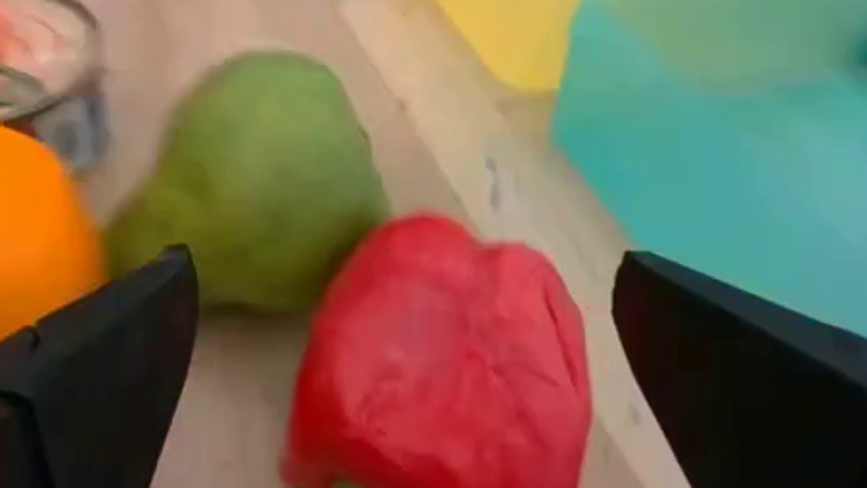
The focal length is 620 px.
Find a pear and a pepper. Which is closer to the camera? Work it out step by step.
Pear: pixel (265, 175), depth ≈ 16.7 cm
Pepper: pixel (441, 353), depth ≈ 13.2 cm
Depths: 13.2 < 16.7
Answer: pepper
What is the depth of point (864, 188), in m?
0.289
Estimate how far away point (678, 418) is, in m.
0.087
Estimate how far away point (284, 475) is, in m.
0.169
